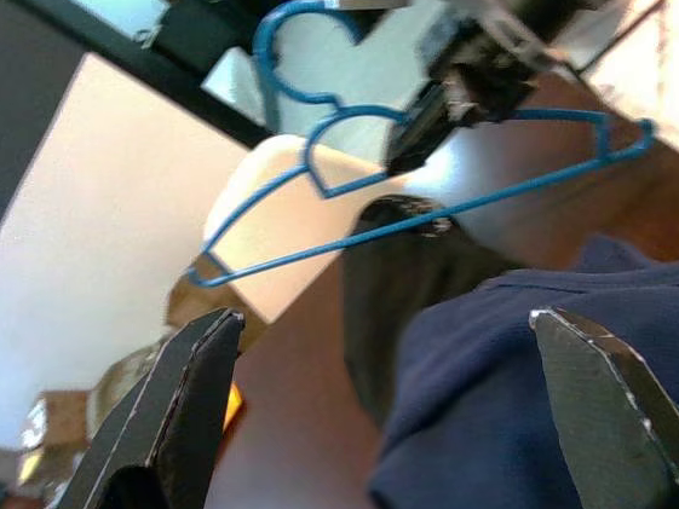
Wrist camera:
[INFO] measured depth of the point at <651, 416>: 2.8 inches
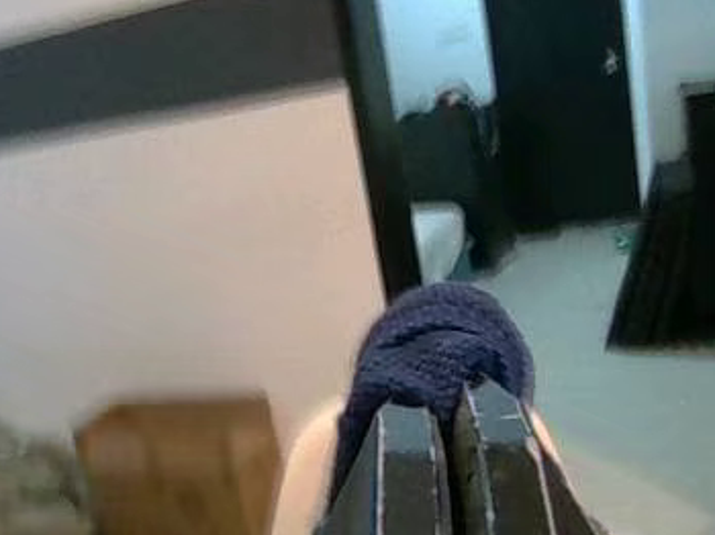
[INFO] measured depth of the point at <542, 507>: 3.0 inches
